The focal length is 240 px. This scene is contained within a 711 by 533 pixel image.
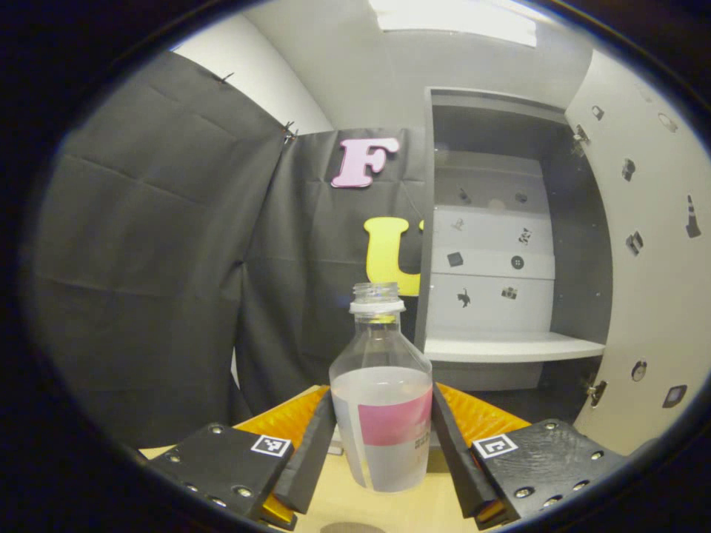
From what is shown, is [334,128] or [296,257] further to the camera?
[334,128]

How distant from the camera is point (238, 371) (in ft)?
3.038

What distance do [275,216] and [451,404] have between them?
1034 mm

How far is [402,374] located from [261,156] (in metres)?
1.250

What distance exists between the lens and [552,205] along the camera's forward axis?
1.676 ft

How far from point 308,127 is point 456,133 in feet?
6.532

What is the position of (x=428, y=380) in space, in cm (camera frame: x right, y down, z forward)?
(3.8, 7.1, 11.2)

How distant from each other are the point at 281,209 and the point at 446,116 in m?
0.778

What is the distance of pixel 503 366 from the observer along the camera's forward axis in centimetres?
50.9

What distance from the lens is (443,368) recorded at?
0.562 meters

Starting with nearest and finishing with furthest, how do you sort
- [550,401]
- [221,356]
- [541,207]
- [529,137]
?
[550,401] → [529,137] → [541,207] → [221,356]

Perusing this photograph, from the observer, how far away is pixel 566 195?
1.355 feet

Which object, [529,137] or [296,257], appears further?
[296,257]

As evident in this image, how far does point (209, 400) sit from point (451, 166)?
1358 millimetres

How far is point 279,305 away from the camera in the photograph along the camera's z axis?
3.049 feet

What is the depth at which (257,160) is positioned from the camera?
99.5 cm

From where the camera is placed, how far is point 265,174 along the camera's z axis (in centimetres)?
103.8

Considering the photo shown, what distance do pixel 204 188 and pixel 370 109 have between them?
225.9 cm

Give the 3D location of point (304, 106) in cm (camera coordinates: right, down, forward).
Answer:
(-57.8, -183.9, 185.4)

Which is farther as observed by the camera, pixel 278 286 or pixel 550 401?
pixel 278 286

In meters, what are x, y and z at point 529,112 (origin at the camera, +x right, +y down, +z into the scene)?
(0.403, -0.434, 0.335)

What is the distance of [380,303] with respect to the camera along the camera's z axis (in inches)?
4.81

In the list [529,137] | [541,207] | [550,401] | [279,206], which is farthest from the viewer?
[279,206]
